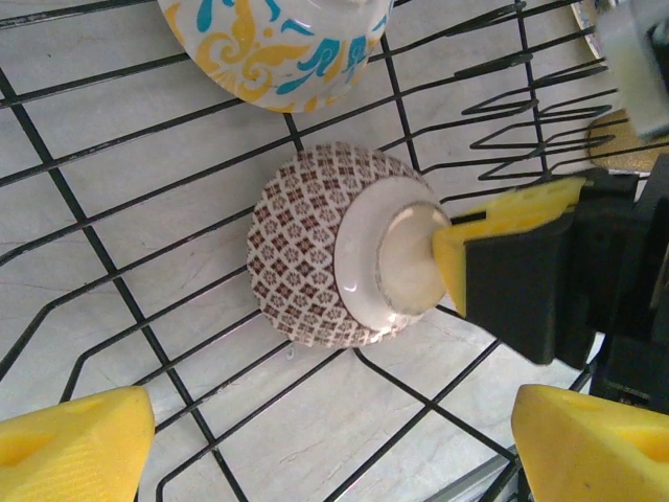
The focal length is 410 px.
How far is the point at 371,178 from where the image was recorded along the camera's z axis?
0.609 ft

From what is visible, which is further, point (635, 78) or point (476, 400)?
point (476, 400)

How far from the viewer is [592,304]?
13.6 cm

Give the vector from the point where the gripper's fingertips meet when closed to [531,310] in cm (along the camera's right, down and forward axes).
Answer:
(7.2, -1.4, 5.4)

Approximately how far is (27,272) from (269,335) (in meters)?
0.126

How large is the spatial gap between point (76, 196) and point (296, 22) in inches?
4.89

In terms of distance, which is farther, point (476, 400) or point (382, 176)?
point (476, 400)

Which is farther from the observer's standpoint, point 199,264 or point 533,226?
point 199,264

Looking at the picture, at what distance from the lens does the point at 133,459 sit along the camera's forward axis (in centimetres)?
8.5

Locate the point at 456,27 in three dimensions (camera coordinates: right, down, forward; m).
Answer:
(0.095, -0.168, 0.304)

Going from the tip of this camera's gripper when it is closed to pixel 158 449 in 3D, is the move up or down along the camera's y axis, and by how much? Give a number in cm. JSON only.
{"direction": "down", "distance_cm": 7.1}

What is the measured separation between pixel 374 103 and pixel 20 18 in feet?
0.617

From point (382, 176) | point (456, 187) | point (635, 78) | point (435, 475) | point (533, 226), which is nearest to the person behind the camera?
point (635, 78)

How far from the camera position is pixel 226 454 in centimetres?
24.2

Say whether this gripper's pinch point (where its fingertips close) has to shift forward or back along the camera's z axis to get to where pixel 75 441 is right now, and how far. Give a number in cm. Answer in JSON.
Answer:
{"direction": "back", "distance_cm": 2.6}

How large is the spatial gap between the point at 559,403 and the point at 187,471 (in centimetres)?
21.7

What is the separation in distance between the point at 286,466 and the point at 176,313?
0.130 meters

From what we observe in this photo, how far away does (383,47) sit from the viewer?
27.2cm

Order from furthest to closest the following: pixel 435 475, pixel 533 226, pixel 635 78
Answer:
pixel 435 475, pixel 533 226, pixel 635 78

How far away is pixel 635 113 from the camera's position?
113 mm

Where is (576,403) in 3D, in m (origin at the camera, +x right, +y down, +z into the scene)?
(0.048, 0.029, 0.079)

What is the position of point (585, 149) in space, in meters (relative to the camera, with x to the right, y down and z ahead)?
(0.274, -0.110, 0.432)

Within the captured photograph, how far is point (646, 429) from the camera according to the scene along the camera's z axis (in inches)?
2.74

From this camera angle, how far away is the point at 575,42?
1.317 ft

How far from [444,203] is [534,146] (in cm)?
12.1

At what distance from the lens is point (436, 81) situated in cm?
30.4

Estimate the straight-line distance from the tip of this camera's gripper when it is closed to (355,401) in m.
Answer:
0.213
